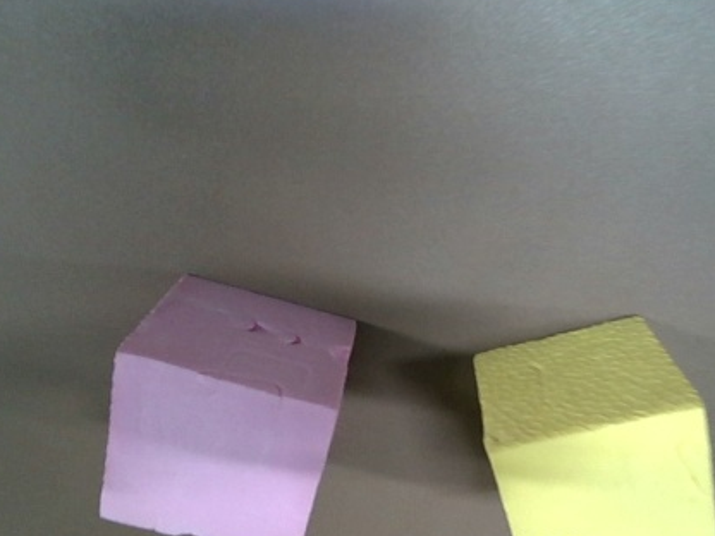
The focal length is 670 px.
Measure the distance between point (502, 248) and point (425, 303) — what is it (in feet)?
0.106

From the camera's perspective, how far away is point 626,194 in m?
0.209

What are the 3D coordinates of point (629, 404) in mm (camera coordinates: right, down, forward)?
(77, 39, 182)

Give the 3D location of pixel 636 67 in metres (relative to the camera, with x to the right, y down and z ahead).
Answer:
(0.083, -0.059, 0.195)

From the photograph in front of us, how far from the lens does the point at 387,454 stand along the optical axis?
0.251m

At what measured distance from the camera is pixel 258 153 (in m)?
0.216

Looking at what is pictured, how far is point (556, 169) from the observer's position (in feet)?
0.683

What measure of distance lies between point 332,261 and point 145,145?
0.070m

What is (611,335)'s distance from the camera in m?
0.217

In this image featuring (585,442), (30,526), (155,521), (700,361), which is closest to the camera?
(585,442)

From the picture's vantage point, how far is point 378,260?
22.5 centimetres

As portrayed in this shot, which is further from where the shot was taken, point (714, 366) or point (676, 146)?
point (714, 366)

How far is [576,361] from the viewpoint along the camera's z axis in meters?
0.210

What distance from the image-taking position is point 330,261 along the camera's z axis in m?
0.227

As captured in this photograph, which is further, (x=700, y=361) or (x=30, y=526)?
(x=30, y=526)

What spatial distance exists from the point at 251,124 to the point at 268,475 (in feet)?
0.351

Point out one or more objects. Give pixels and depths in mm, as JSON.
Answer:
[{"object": "yellow block", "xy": [593, 462], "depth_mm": 181}]
